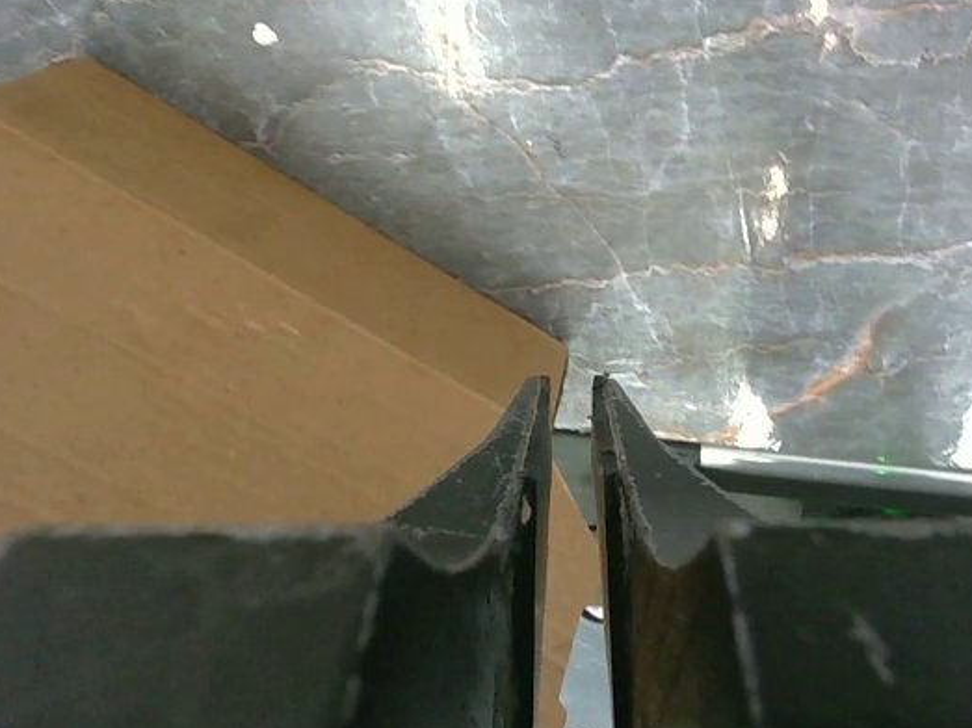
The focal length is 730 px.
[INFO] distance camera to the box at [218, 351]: 18.1 centimeters
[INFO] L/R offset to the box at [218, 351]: left: 8.8 centimeters
